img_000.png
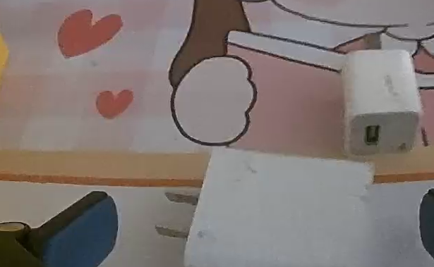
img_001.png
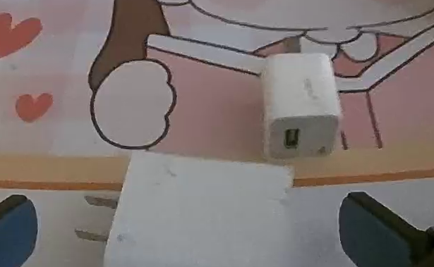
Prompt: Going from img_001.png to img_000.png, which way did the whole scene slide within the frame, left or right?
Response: Right.

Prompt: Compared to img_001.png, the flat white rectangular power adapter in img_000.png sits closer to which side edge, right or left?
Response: Right.

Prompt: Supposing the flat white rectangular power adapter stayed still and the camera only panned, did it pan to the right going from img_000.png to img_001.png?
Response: Yes.

